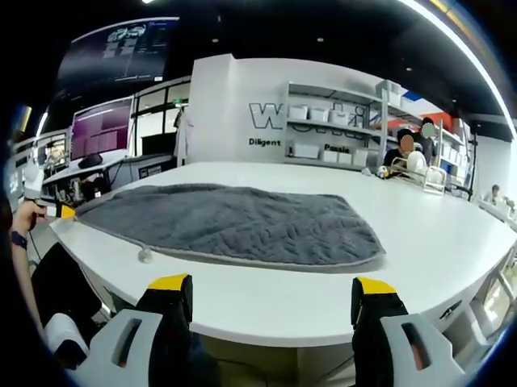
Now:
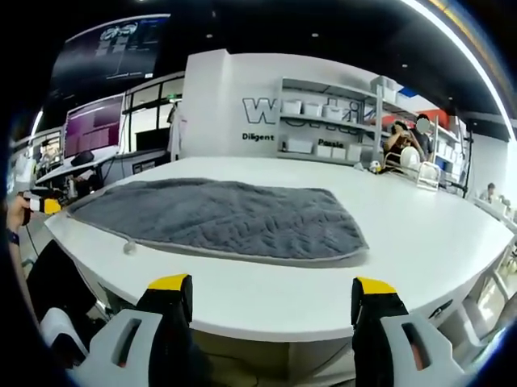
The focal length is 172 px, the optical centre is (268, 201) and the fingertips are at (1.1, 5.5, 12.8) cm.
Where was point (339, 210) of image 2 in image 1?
[353, 216]
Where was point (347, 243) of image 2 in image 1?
[365, 248]
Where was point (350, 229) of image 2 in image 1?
[367, 234]
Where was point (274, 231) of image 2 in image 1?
[294, 238]
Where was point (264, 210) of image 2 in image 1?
[282, 217]
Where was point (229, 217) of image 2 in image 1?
[248, 224]
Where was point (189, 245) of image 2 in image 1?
[210, 253]
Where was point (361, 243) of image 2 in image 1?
[378, 248]
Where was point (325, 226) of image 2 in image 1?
[342, 232]
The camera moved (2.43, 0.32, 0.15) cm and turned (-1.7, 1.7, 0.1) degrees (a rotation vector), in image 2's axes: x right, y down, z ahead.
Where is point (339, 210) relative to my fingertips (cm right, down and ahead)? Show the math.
Match in image 1: (353, 216)
Lens distortion: small
Corrected for the turn = (353, 216) rotated by (1.7, -1.7, -0.1) degrees = (347, 211)
Parallax in x = 347 - 339 = 8 px, too small to triangulate
Depth ≈ 33.9 cm
Right of the camera ≈ 15.0 cm
Down from the camera ≈ 2.0 cm
Offset = (right, down, depth) - fingertips = (15.0, 2.0, 33.9) - (1.1, 5.5, 12.8) = (13.9, -3.5, 21.1) cm
Between the fingers? no
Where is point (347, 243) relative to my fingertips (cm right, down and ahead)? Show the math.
Match in image 1: (365, 248)
Lens distortion: too large to triangulate
Depth ≈ 23.6 cm
Right of the camera ≈ 12.0 cm
Down from the camera ≈ 6.4 cm
Offset = (right, down, depth) - fingertips = (12.0, 6.4, 23.6) - (1.1, 5.5, 12.8) = (10.9, 0.9, 10.8) cm
Between the fingers? no
